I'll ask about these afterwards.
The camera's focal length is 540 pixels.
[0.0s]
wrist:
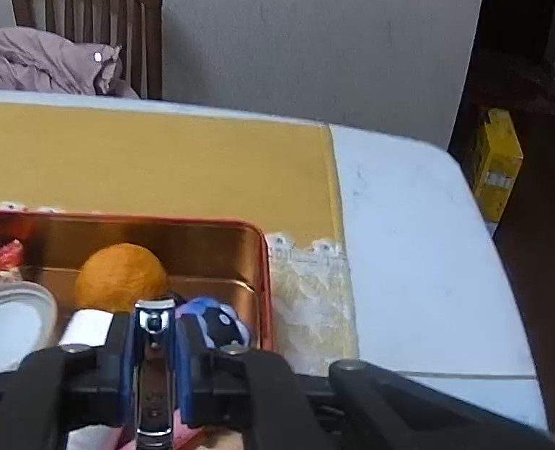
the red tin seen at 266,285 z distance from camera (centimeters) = 27.7
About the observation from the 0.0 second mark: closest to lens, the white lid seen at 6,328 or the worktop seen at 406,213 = white lid
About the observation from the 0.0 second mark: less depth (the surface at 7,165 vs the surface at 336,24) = surface at 7,165
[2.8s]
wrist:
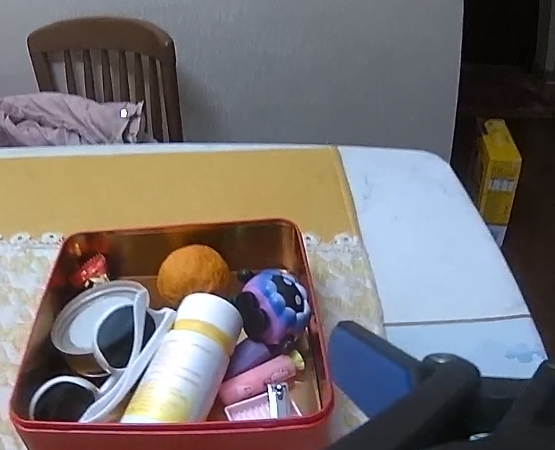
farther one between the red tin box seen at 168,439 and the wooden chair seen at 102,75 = wooden chair
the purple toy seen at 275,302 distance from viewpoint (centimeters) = 34.4
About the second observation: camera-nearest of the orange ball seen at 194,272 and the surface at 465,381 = surface at 465,381
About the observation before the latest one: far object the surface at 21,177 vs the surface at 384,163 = surface at 384,163
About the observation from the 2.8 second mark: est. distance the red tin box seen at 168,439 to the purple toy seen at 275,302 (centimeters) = 11.6
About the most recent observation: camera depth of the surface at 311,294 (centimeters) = 34.3
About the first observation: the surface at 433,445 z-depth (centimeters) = 6.4
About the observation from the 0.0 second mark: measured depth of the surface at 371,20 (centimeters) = 113.2
